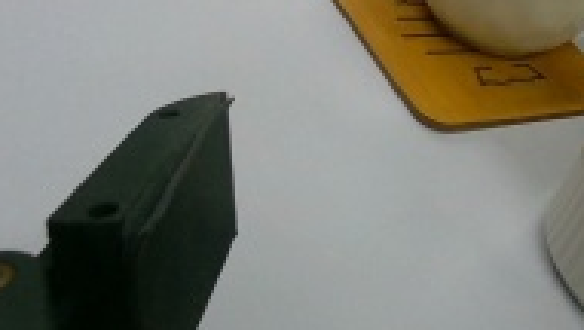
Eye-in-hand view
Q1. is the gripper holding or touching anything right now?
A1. no, it doesn't look like it's holding or touching anything.

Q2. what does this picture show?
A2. it shows a dark gripper part over a white surface, with an orange-yellow board holding a pale round object and a bit of a whitish ridged item at the right.

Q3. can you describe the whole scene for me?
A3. a dark gripper finger with a couple of holes in it reaches in from the lower left over a plain white surface. at the top right there's an orange-yellow board with rounded corners and dark line markings, with a pale rounded object on it. part of a whitish ridged object is cut off at the right edge.

Q4. Please tell me the depth of the surface at <392, 169> as seen from the camera.
A4. About 11 inches.

Q5. Is the surface at <579, 264> or is the orange coaster located at <457, 59> the farther one from the camera?
A5. The orange coaster located at <457, 59>.

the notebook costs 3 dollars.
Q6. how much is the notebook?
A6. 3 dollars

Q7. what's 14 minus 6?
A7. it's 8

Q8. Of the surface at <414, 218> and the surface at <1, 261>, which is a longer way from the camera?
A8. The surface at <414, 218>.

Q9. How much further from the lens than the surface at <111, 84> is the surface at <399, 29>?
A9. About 3 inches.

